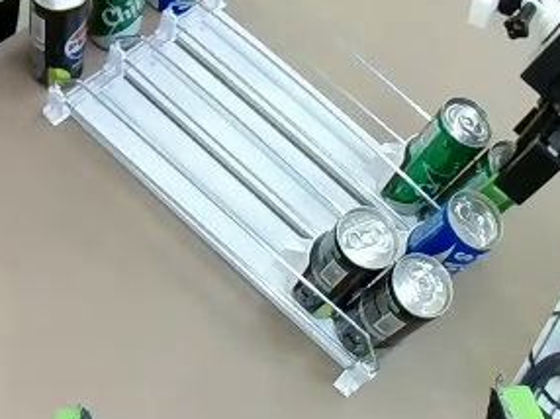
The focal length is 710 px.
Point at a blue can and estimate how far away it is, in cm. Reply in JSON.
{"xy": [463, 230], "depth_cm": 53.1}
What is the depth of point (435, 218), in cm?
55.4
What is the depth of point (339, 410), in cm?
59.3
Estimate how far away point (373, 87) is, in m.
0.764
